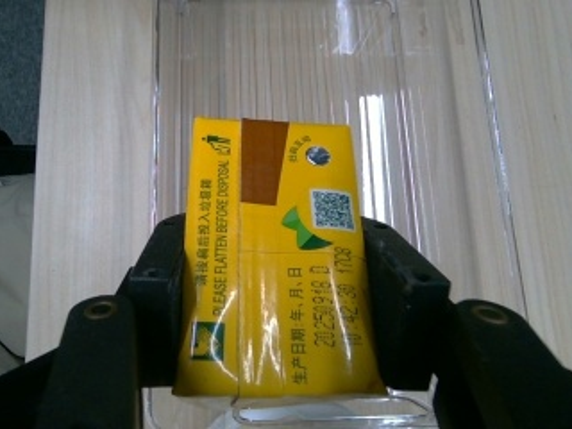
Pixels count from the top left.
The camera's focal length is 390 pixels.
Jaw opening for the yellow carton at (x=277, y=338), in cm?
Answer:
approximately 3.5 centimeters
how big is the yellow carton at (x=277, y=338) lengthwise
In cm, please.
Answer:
approximately 5.5 centimeters
